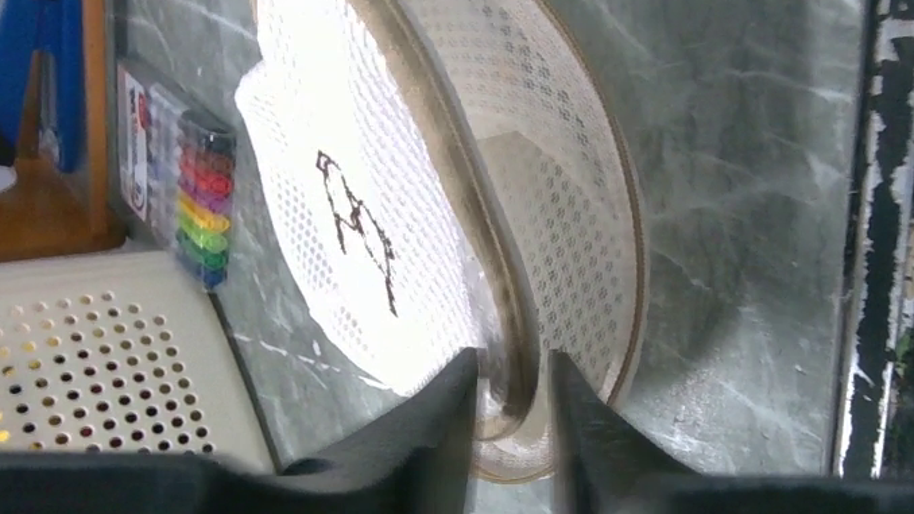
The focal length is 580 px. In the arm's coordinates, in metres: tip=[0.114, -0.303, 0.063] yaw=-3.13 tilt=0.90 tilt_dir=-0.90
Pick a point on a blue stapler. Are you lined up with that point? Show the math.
Blue stapler: at (31, 18)
Where the gripper would land if it went straight down: (625, 316)
Error right in the image ~ -0.419 m
Error up in the image ~ 0.138 m
Image right, in the arm's axes = (cos(yaw), sin(yaw)) = (cos(-3.13), sin(-3.13)) = (-1.000, -0.012)
Image up, in the arm's axes = (-sin(yaw), cos(yaw)) = (0.012, -1.000)
Move = error right * image right + error up * image up = -0.419 * (-1.000, -0.012) + 0.138 * (0.012, -1.000) = (0.421, -0.133) m
Target = tip + move = (0.114, -0.303) + (0.421, -0.133) = (0.535, -0.436) m
Length of the move = sqrt(0.421**2 + (-0.133)**2) = 0.442 m
Lined up (within 0.02 m)? 0.442 >= 0.02, so no
